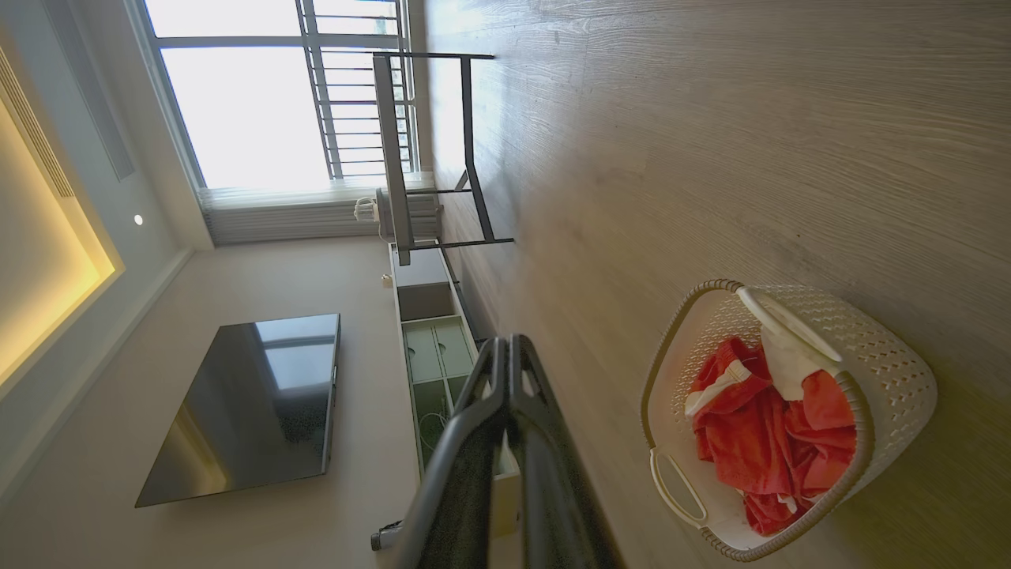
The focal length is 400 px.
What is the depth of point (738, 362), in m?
0.467
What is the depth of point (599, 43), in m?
0.862
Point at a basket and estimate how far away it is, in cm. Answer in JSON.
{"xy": [882, 376], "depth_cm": 31.9}
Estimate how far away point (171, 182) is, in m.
3.087
